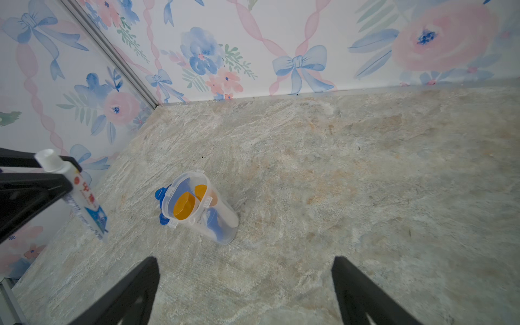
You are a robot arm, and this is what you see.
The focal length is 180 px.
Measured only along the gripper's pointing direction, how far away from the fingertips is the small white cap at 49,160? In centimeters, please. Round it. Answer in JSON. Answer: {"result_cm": 6}
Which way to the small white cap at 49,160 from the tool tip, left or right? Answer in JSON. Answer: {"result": "left"}
